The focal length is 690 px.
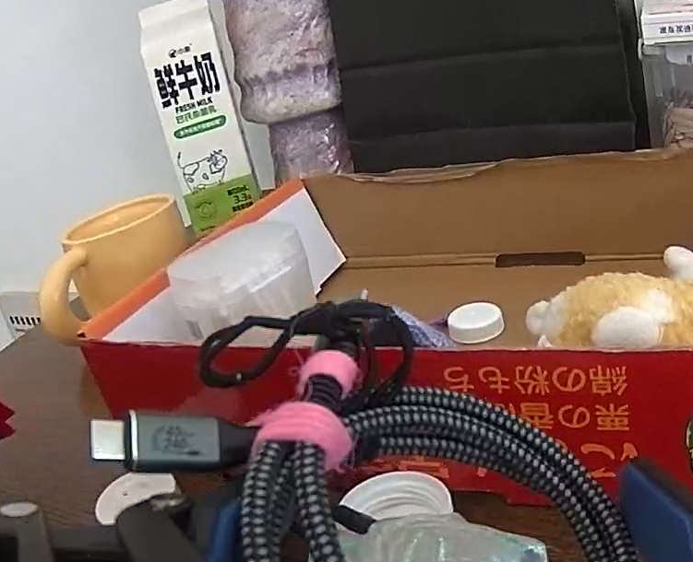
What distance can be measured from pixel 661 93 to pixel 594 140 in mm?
67

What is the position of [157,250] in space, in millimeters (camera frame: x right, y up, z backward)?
(-137, 22, -482)

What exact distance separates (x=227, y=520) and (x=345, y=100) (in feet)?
1.768

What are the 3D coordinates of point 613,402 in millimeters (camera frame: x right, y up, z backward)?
(81, -38, -198)

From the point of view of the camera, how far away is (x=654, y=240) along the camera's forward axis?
0.390m

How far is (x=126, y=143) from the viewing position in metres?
0.927

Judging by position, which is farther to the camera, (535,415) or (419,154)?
(419,154)

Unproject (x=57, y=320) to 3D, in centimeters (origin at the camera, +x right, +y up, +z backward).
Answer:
(-20.0, -2.5, -44.3)

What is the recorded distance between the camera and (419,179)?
0.441 meters

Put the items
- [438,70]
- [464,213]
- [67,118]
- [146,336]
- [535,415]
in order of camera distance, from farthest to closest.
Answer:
[67,118]
[438,70]
[464,213]
[146,336]
[535,415]

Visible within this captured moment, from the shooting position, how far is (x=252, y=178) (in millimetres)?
658

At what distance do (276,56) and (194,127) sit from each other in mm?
102

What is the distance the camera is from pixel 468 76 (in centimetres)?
54.1

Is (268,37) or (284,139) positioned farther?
(284,139)

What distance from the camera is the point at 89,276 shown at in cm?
47.0

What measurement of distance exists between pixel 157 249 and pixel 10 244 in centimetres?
87.7

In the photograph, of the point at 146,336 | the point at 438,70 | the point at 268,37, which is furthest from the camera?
the point at 268,37

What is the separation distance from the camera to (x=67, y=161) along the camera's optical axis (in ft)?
3.310

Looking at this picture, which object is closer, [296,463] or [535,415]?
[296,463]

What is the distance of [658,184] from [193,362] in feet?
0.925

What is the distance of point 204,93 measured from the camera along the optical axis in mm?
622

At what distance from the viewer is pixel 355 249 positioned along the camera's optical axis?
487 mm

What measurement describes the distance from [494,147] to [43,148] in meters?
0.783
